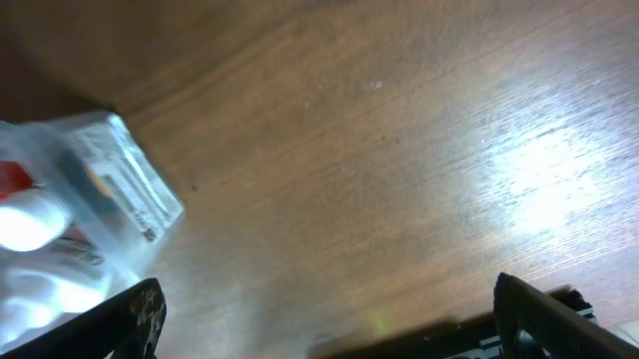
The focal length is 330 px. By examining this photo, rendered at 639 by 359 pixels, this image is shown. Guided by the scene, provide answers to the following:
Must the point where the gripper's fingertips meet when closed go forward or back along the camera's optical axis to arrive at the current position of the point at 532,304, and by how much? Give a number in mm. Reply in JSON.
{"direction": "back", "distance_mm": 17}

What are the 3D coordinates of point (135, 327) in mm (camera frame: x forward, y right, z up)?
(81, -46, -38)

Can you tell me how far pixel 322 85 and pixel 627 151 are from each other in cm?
24.2

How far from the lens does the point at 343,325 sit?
339mm

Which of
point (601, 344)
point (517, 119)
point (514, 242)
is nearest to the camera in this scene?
point (601, 344)

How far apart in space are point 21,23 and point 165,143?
0.130m

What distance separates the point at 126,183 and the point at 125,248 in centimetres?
5.0

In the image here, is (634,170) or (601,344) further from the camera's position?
(634,170)

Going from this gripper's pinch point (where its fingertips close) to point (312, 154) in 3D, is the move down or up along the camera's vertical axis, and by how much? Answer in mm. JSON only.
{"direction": "up", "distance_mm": 55}

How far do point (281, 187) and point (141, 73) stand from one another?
141 millimetres

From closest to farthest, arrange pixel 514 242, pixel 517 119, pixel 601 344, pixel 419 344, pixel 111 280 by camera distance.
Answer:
pixel 601 344, pixel 111 280, pixel 517 119, pixel 514 242, pixel 419 344

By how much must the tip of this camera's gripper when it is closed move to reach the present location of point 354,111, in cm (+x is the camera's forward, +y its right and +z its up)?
(15.5, 3.0, 8.7)

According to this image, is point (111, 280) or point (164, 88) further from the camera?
point (164, 88)

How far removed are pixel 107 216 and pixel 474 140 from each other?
26.8 cm

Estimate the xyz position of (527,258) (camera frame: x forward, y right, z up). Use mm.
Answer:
(294, 193, -74)

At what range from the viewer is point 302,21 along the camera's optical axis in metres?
0.227

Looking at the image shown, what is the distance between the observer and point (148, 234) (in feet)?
0.762

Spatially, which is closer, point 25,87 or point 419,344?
point 25,87

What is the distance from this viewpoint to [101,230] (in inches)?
7.54

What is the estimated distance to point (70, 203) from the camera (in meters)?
0.183

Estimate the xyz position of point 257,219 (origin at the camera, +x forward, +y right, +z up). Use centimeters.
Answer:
(29.4, -5.4, -3.8)

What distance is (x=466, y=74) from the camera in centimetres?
23.5

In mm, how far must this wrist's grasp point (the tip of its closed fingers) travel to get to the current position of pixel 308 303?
253

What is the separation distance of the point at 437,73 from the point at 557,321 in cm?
20.1

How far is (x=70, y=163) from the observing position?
0.645 ft

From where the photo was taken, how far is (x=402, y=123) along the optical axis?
25.2 centimetres

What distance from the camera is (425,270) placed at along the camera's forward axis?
305 millimetres
